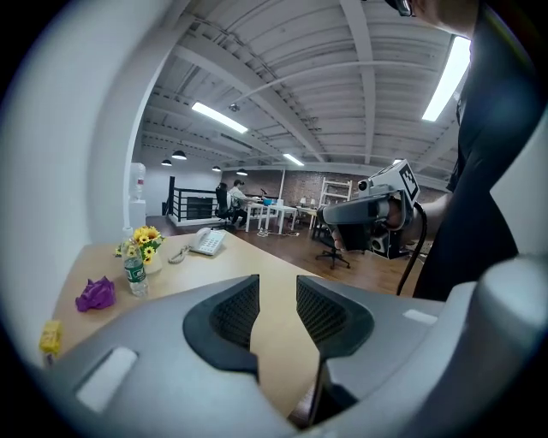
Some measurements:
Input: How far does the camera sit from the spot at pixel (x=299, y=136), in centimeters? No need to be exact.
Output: 282 cm
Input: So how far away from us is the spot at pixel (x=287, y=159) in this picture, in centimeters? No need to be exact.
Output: 517 cm
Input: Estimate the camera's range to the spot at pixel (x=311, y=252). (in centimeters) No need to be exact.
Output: 270 cm
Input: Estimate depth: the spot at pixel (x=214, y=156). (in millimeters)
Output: 5318 mm
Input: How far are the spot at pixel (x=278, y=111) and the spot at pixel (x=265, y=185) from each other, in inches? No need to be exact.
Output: 152 in
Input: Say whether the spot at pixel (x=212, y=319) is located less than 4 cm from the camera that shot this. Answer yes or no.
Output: no
